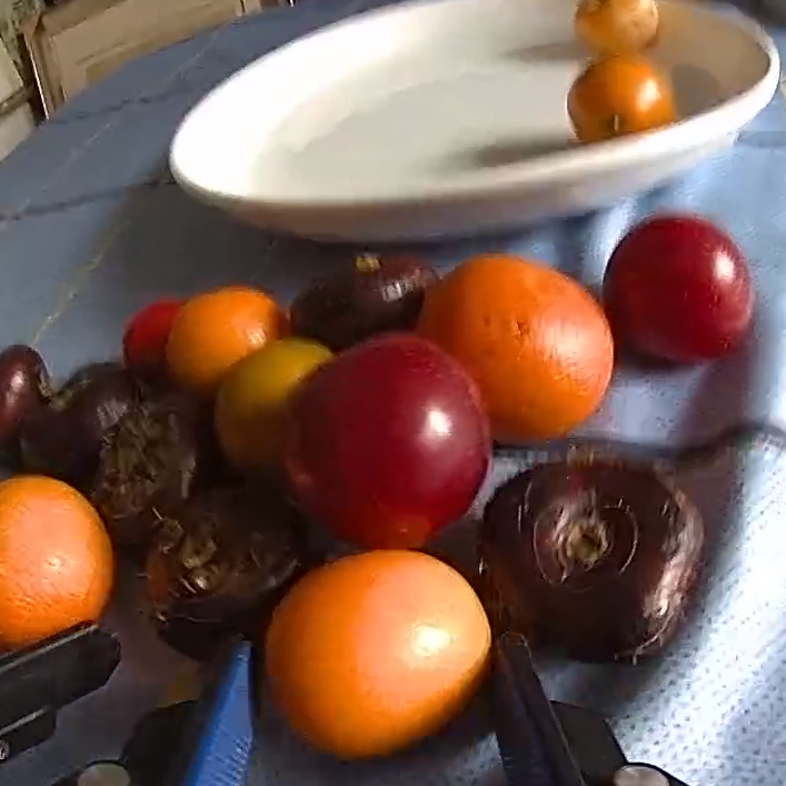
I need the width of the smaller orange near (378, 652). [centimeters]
Close to 4.0 cm.
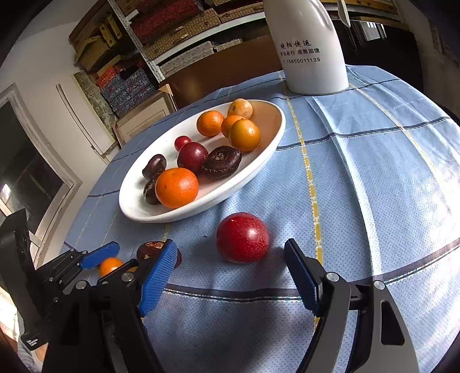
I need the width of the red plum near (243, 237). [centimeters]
Close to 3.7 cm.
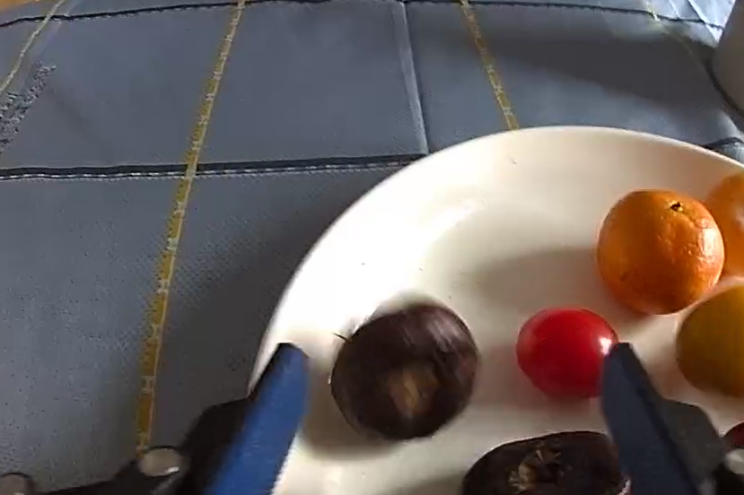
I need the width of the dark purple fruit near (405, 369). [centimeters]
Close to 4.3 cm.
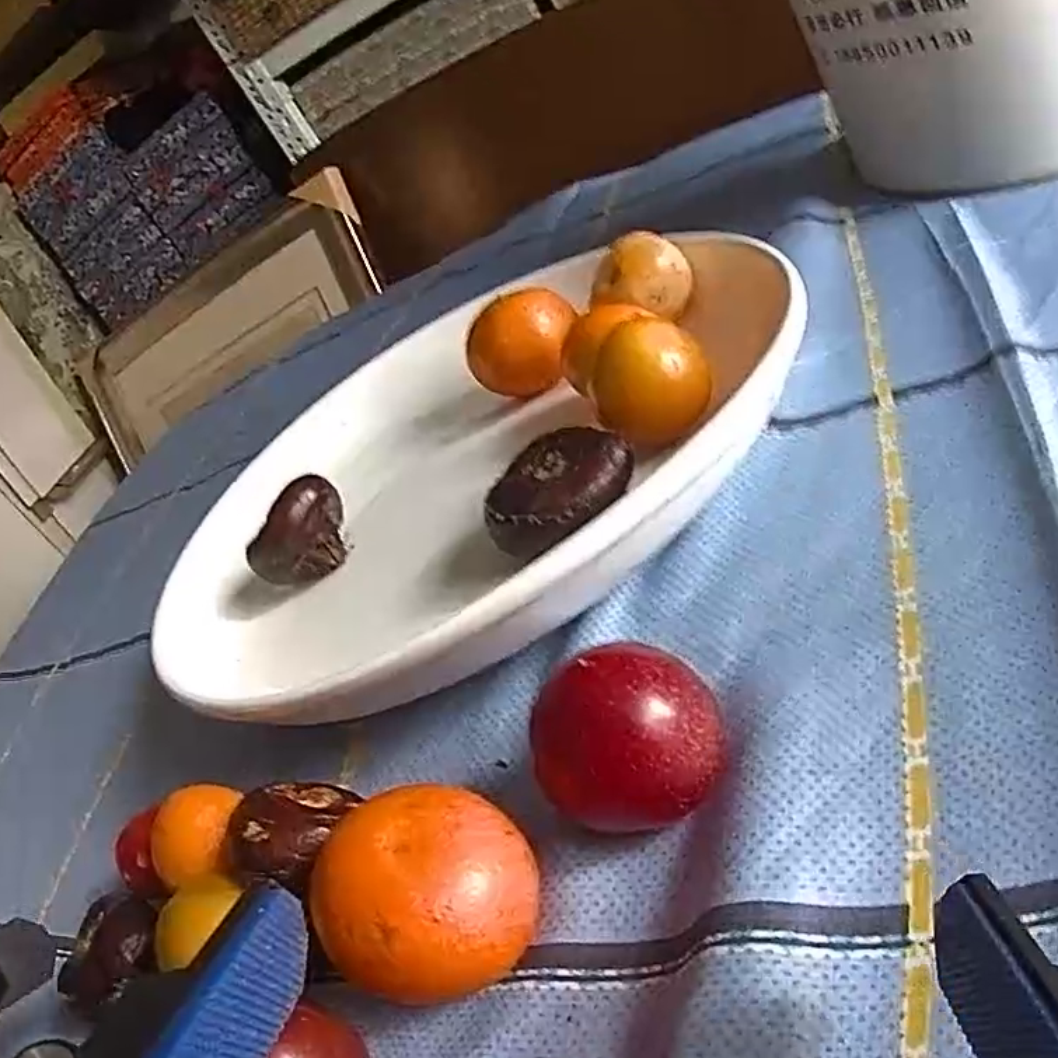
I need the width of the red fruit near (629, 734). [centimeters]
Close to 3.8 cm.
